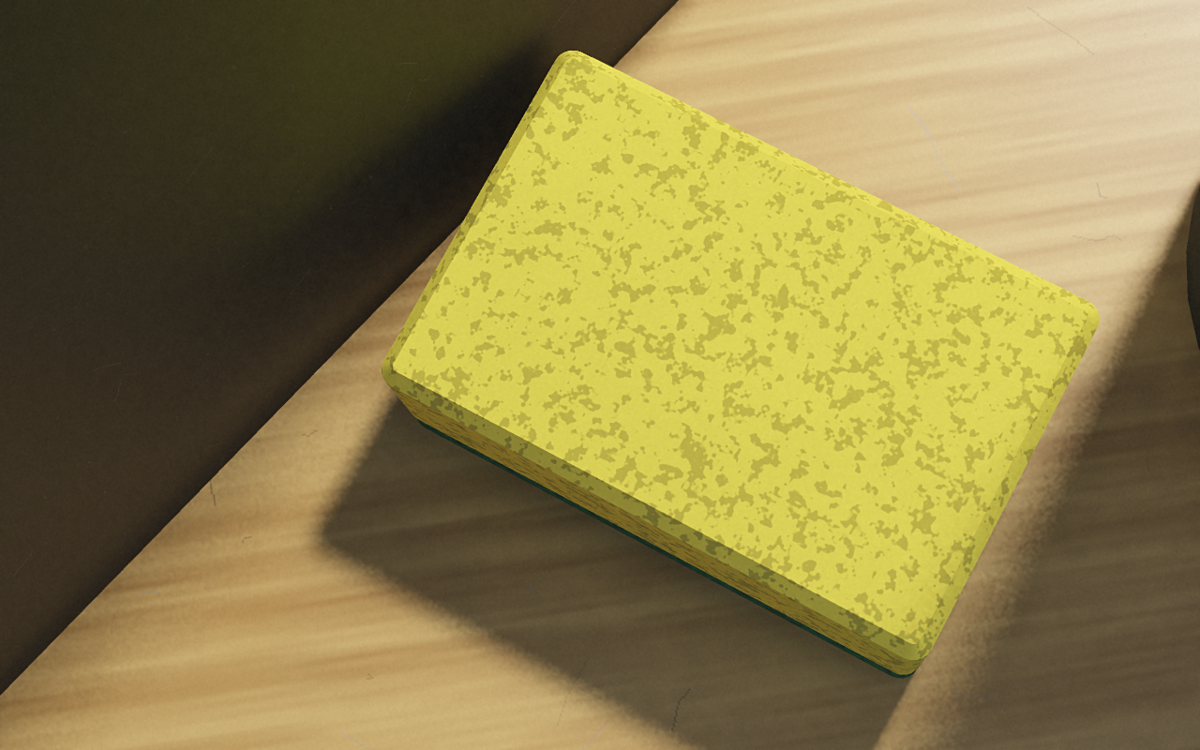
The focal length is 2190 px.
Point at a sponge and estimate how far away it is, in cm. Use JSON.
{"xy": [739, 361], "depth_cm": 30.8}
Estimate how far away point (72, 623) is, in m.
0.343
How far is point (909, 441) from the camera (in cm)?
30.4
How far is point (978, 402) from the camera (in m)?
0.304
